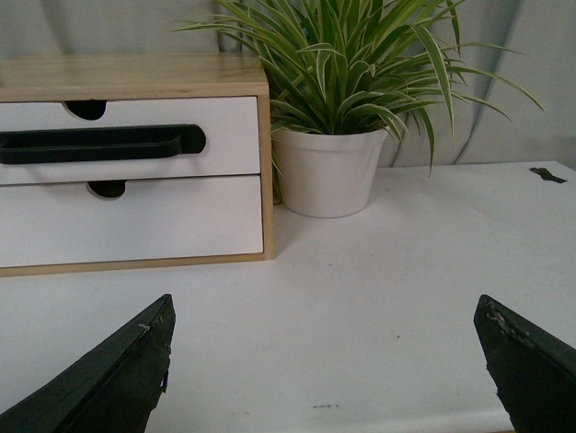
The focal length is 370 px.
Camera-wise, the surface at (548, 103) or the surface at (87, 162), which is closer?
The surface at (87, 162).
depth from camera for the drawer near (224, 124)
Roughly 35.7 centimetres.
Distance of the surface at (354, 158) from the lens?
Roughly 49.2 centimetres.
For the surface at (42, 392) and the surface at (49, 207), whose distance to the camera is larger?
The surface at (49, 207).
depth from camera for the surface at (432, 352)
Roughly 33.9 centimetres.
i need the depth for the surface at (298, 157)
Roughly 49.5 centimetres.
The surface at (432, 352) and the drawer near (224, 124): distance?
Roughly 29.3 centimetres.
